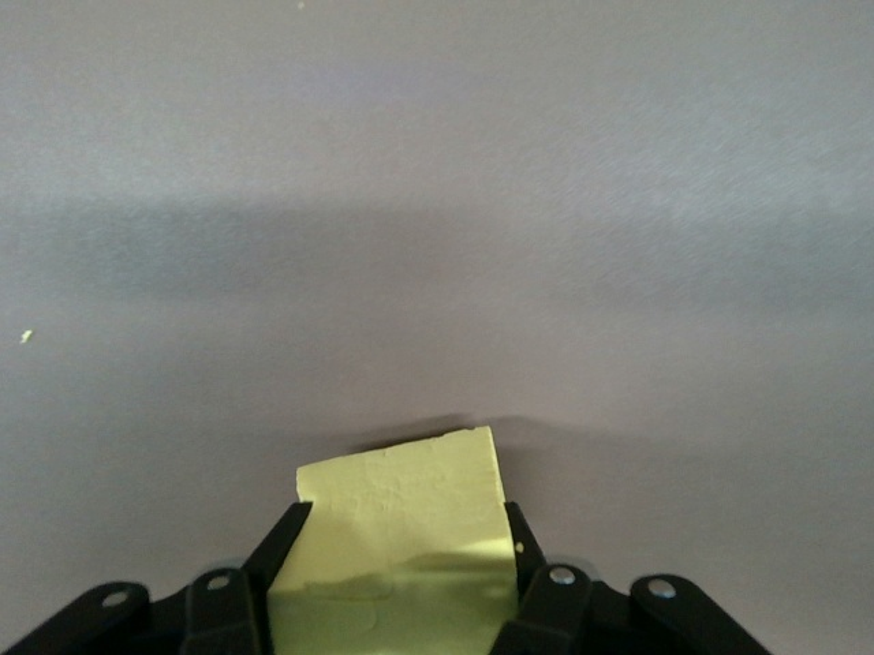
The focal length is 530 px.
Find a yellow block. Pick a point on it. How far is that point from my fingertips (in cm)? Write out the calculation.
Where the fingertips would meet: pixel (405, 522), depth: about 16.4 cm
Yellow block: pixel (399, 566), depth: about 12.2 cm
Ahead = object depth - fingertip depth = 12.2 - 16.4 = -4.2 cm
Right of the fingertips: about 0.1 cm
Down from the fingertips: about -0.5 cm
Straight-line distance = sqrt(ahead^2 + right^2 + down^2) = sqrt((-4.2)^2 + 0.1^2 + (-0.5)^2) = 4.2 cm
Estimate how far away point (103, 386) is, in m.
0.194
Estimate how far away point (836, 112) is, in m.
0.160
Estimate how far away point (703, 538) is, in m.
0.190
